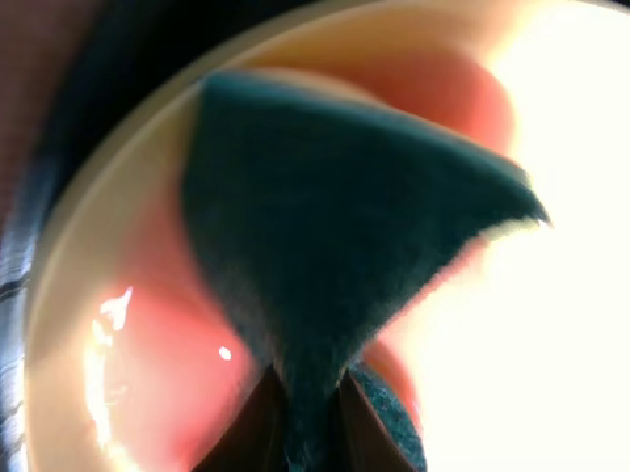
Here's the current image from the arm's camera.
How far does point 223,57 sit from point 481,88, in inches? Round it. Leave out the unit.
2

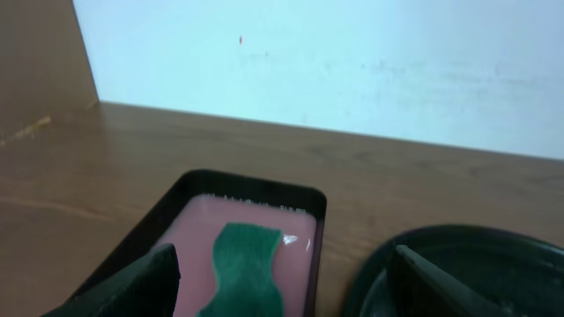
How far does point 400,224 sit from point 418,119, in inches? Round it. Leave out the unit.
11

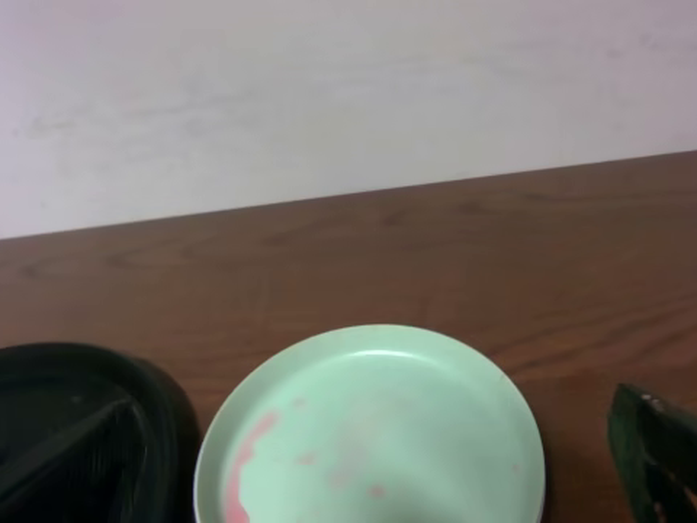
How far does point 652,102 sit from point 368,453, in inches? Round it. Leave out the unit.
21

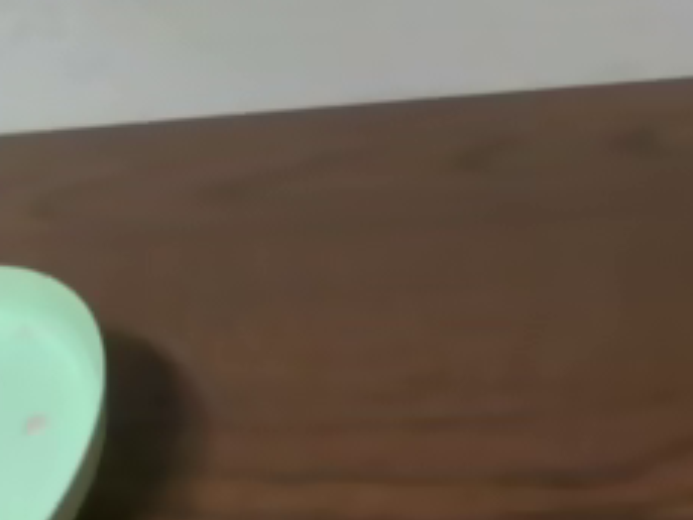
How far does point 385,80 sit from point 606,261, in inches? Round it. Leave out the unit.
9

